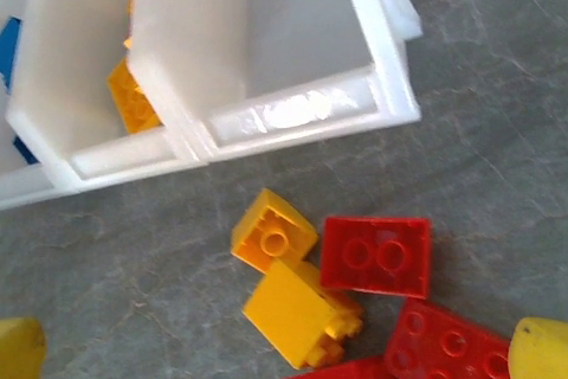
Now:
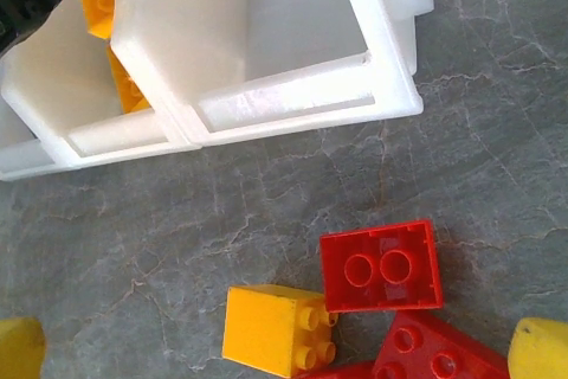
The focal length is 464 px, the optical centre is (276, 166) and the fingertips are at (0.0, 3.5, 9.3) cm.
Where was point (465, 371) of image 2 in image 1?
[474, 346]
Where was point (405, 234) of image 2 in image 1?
[404, 229]
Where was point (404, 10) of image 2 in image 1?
[397, 33]
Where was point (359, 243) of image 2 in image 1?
[362, 231]
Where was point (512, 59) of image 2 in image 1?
[493, 74]
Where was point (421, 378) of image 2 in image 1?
[433, 357]
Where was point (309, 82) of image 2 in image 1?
[317, 94]
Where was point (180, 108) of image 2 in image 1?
[191, 124]
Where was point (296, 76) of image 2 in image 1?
[305, 89]
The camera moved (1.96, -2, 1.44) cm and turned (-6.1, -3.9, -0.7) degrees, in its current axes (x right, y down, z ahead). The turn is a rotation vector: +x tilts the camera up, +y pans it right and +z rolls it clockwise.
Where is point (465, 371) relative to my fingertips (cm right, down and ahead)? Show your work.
Same point in image 1: (474, 346)
Lens distortion: small
With the camera's turn undone = (474, 346) rotated by (6.1, 3.9, 0.7) degrees = (503, 298)
Disparity in y = 298 - 371 = -73 px
Pixels from centre = 298 - 166 = 132 px
Depth = (focal length · move down - pixels from centre · move ahead) / disparity = (464 · (-2) - 132 · 1.44) / (-73) = (-928 - 190.08) / (-73) = -1118.08 / (-73) = 15.3 cm
Right of the camera = (x - centre x) · depth / focal length = (465 - 276) · 15.3 / 464 = 6.2 cm
Down from the camera = (y - centre y) · depth / focal length = (371 - 166) · 15.3 / 464 = 6.8 cm
Offset = (right, down, depth) - fingertips = (6.2, 6.8, 15.3) - (0.0, 3.5, 9.3) = (6.2, 3.3, 6.0) cm
Between the fingers? no
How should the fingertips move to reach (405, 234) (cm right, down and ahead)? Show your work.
Same point in image 1: (404, 229)
Lens distortion: small
With the camera's turn undone = (404, 229) rotated by (6.1, 3.9, 0.7) degrees = (437, 182)
Disparity in y = 182 - 234 = -52 px
Pixels from centre = 182 - 166 = 16 px
Depth = (focal length · move down - pixels from centre · move ahead) / disparity = (464 · (-2) - 16 · 1.44) / (-52) = (-928 - 23.04) / (-52) = -951.04 / (-52) = 18.3 cm
Right of the camera = (x - centre x) · depth / focal length = (405 - 276) · 18.3 / 464 = 5.1 cm
Down from the camera = (y - centre y) · depth / focal length = (234 - 166) · 18.3 / 464 = 2.7 cm
Offset = (right, down, depth) - fingertips = (5.1, 2.7, 18.3) - (0.0, 3.5, 9.3) = (5.1, -0.8, 9.0) cm
Between the fingers? no
